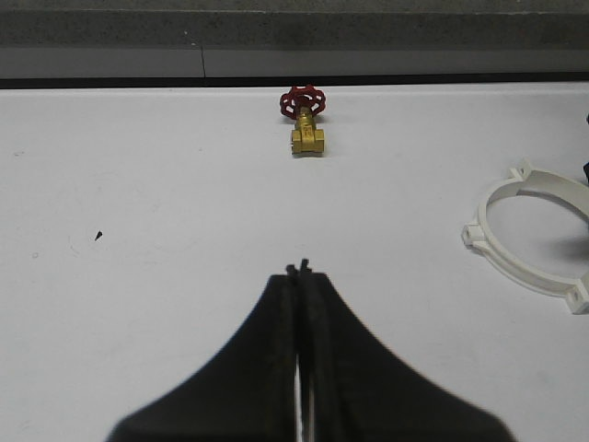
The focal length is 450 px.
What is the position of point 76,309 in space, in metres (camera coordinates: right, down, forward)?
(-0.169, 0.085, 0.353)

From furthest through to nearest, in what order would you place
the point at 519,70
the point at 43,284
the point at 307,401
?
the point at 519,70
the point at 43,284
the point at 307,401

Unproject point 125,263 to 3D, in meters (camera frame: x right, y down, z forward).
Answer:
(-0.143, 0.053, 0.383)

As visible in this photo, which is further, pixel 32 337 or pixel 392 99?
pixel 392 99

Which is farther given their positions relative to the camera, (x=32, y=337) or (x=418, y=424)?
(x=32, y=337)

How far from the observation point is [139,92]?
21.69 inches

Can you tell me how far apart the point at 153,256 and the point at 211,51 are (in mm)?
270

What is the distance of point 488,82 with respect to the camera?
59.7cm

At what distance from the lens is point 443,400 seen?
0.216 feet

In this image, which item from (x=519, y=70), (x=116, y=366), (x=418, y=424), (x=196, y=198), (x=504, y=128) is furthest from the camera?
(x=519, y=70)

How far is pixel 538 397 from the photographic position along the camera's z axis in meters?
0.319

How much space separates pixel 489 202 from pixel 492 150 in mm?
96

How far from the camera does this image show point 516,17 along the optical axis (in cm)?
52.1

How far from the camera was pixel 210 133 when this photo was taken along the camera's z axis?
0.504 m

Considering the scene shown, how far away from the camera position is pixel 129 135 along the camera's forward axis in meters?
0.496

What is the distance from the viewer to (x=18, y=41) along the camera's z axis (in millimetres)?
505

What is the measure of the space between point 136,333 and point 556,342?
0.318m

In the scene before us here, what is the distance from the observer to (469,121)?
536 mm

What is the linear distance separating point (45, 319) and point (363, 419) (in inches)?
13.90

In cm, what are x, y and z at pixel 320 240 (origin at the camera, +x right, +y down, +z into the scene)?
(2.3, 3.6, 40.8)

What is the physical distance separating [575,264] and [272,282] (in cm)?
37.9

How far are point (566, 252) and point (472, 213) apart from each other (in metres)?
0.085

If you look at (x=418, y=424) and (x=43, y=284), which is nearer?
(x=418, y=424)
